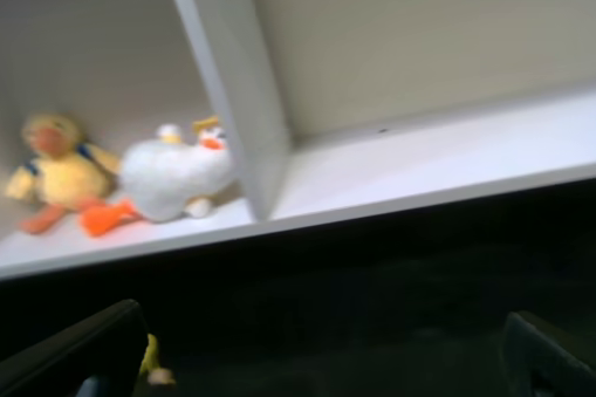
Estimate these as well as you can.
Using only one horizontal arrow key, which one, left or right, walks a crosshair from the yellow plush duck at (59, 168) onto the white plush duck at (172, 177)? right
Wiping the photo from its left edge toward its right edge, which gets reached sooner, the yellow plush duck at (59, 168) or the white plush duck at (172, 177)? the yellow plush duck
